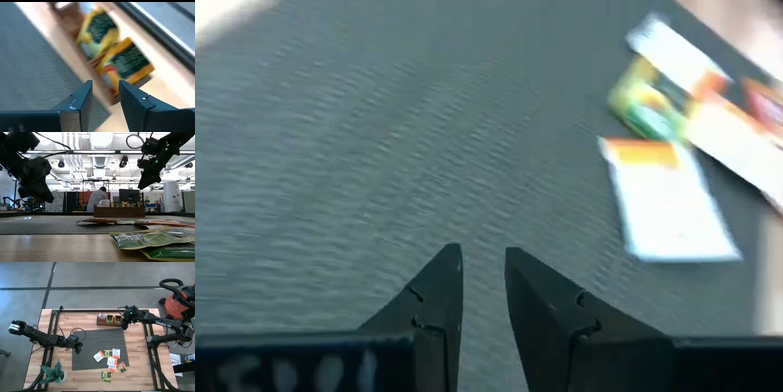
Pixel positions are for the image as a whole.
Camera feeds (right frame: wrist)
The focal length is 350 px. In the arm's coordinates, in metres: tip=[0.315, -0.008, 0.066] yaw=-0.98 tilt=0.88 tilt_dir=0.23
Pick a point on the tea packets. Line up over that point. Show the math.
Tea packets: at (671, 196)
Spot straight below the gripper: (426, 296)
Error right in the picture ≈ 0.161 m
Error up in the picture ≈ 0.073 m
Picture right, in the arm's axes = (cos(yaw), sin(yaw)) = (cos(-0.98), sin(-0.98)) = (0.557, -0.830)
Picture up, in the arm's axes = (-sin(yaw), cos(yaw)) = (0.830, 0.557)
Move = error right * picture right + error up * picture up = 0.161 * (0.557, -0.830) + 0.073 * (0.830, 0.557) = (0.150, -0.093) m
Goal = tip + move = (0.315, -0.008) + (0.150, -0.093) = (0.465, -0.101) m
Distance to move = sqrt(0.150^2 + (-0.093)^2) = 0.176 m
Lined up to begin with (within 0.02 m)? 0.176 >= 0.02, so no
